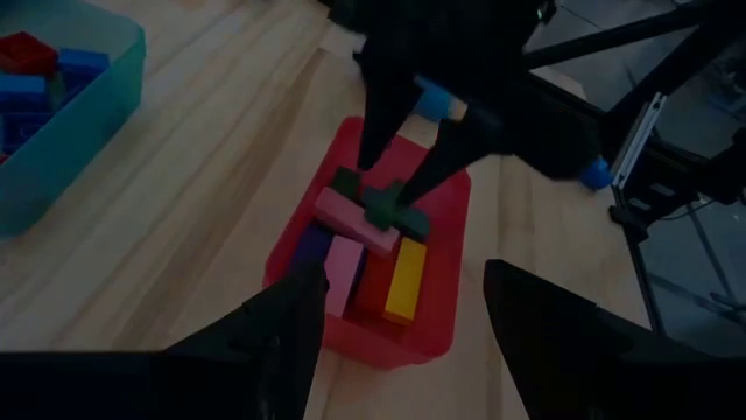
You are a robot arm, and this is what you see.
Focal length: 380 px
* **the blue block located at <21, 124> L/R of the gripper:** left
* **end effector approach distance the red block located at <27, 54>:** 22.7 centimetres
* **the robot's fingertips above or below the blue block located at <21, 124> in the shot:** below
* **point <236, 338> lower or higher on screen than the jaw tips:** lower
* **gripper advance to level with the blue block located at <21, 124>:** 17.5 centimetres
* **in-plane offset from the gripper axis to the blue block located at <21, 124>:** left 26.4 centimetres and up 2.4 centimetres
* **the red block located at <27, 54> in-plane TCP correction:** left 29.0 centimetres and up 7.3 centimetres
